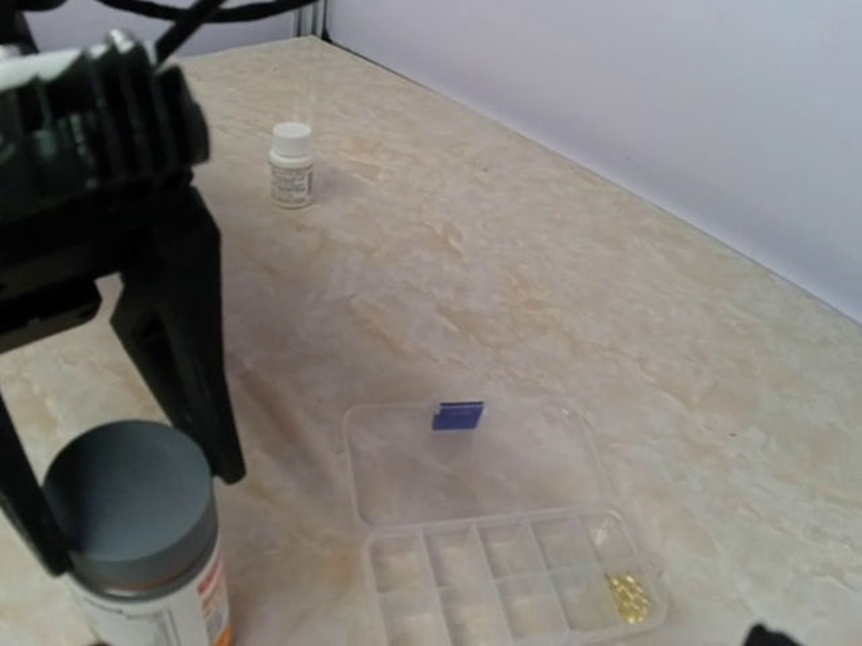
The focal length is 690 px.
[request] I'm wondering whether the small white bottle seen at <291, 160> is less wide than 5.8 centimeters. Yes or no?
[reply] Yes
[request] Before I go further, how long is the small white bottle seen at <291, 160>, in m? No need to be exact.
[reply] Probably 0.06 meters.
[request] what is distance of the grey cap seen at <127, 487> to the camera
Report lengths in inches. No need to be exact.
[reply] Estimated at 7 inches.
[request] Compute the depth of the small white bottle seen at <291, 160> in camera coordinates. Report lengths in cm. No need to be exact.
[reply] I'd say 49 centimeters.
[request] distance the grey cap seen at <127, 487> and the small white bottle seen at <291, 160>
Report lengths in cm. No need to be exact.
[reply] Just about 35 centimeters.
